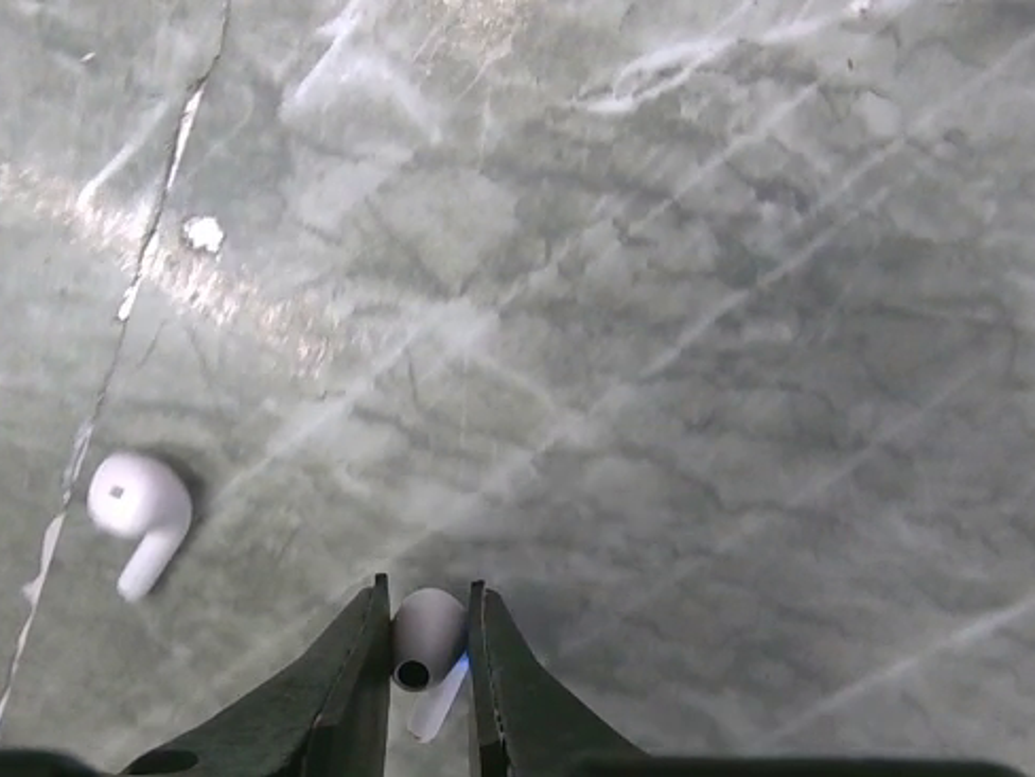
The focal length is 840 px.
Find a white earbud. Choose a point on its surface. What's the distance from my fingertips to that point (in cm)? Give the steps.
Where the fingertips would meet: at (428, 608), depth ≈ 14.9 cm
White earbud: at (138, 497), depth ≈ 15.0 cm
Ahead = object depth − fingertip depth = 15.0 − 14.9 = 0.1 cm
Right of the fingertips ≈ -5.2 cm
Down from the fingertips ≈ -2.0 cm
Straight-line distance = √(ahead² + right² + down²) = √(0.1² + (-5.2)² + (-2.0)²) = 5.6 cm
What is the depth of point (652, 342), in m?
0.137
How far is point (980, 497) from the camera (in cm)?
13.9
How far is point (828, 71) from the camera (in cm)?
11.9
